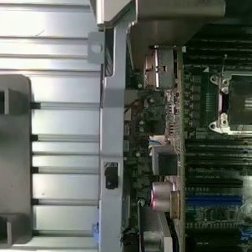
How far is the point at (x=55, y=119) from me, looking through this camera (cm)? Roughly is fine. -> 41 cm
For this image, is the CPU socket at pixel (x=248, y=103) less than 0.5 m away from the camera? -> yes
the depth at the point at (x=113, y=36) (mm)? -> 256 mm
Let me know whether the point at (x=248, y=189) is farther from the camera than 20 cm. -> yes
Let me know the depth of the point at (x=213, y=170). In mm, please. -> 385 mm
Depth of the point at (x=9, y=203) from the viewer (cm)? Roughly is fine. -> 41 cm
